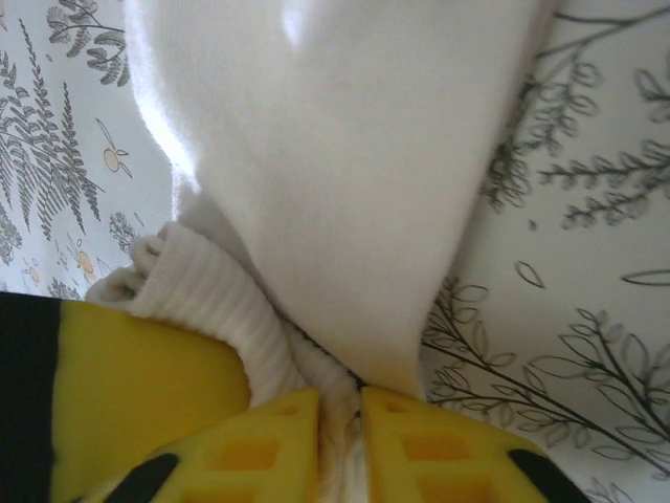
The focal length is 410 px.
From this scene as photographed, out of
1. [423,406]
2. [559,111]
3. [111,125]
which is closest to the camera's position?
[559,111]

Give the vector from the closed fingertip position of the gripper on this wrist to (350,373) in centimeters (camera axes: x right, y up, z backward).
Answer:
(0.2, 0.8, 0.0)

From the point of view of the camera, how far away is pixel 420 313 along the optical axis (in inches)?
3.24

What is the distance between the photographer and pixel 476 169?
67 mm

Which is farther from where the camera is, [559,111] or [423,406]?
[423,406]

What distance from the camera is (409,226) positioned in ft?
0.246

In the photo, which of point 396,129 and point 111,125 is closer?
point 396,129

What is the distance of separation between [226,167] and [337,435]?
63mm

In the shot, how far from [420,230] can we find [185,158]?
55 millimetres

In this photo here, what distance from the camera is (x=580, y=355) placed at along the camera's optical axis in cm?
6.9

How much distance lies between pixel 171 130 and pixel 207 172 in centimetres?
1.3

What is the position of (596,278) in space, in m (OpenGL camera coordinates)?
(0.040, -0.004, -0.063)

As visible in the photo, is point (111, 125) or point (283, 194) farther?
point (111, 125)

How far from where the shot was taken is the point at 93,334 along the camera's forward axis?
76mm

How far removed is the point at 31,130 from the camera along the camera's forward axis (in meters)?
0.166

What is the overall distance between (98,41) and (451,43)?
108mm

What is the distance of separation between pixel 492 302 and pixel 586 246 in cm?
1.9

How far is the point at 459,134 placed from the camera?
0.066 m

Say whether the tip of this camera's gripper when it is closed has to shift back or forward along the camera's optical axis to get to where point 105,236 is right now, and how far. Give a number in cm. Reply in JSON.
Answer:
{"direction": "forward", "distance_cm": 6.7}

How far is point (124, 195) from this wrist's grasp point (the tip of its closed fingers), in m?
0.104

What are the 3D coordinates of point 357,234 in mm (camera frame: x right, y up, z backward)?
(4, 3, -79)

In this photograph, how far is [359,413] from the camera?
3.62 inches

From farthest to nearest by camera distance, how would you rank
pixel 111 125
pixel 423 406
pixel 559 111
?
1. pixel 111 125
2. pixel 423 406
3. pixel 559 111

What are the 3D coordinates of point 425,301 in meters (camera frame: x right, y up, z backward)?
(0.017, -0.010, -0.081)

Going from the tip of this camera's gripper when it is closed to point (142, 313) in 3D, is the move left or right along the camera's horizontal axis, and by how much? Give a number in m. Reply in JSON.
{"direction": "left", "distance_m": 0.041}

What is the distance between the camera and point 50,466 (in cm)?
6.4
